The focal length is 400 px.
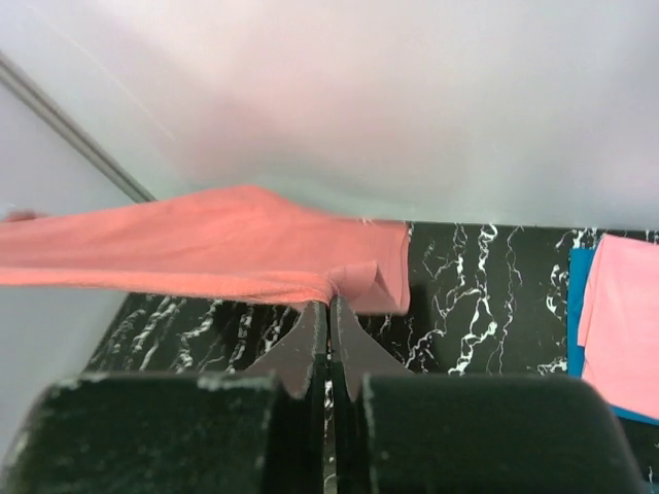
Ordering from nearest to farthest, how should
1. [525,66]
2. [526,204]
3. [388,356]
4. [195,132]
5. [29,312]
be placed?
[388,356] → [525,66] → [526,204] → [195,132] → [29,312]

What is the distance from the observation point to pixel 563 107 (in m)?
0.456

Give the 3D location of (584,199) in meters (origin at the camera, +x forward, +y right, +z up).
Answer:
(0.567, 0.356, 0.074)

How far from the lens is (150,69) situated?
0.591 metres

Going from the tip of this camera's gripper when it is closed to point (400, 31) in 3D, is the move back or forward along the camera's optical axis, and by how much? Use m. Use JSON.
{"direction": "forward", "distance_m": 0.285}

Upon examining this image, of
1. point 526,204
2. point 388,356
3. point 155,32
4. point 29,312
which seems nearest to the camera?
point 388,356

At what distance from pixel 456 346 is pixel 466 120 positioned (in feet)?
1.026

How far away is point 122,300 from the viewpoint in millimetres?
882

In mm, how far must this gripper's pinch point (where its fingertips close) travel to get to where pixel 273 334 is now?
573

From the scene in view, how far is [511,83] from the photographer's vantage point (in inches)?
17.71

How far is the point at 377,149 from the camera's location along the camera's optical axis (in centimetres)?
60.2

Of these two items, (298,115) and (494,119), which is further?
(298,115)

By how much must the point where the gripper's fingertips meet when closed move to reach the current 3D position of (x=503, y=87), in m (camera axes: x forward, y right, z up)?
(0.308, 0.195, 0.206)

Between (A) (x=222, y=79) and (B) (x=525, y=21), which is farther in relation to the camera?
(A) (x=222, y=79)

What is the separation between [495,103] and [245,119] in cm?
36.5

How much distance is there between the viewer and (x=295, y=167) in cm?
69.9

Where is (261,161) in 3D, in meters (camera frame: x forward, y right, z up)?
(0.708, -0.128, 0.159)

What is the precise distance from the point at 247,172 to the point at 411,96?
1.189 feet

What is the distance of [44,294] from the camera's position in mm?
772

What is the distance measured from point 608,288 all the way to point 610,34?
1.001 ft

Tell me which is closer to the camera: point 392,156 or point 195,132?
point 392,156

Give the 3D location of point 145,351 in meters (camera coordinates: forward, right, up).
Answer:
(0.778, -0.365, -0.194)

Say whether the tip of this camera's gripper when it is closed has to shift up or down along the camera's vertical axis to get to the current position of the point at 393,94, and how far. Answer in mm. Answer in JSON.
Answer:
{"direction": "up", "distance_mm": 218}

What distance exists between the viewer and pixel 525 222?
648 mm

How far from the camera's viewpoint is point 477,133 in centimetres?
52.3

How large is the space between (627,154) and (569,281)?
0.609 feet

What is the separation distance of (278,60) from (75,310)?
26.29 inches
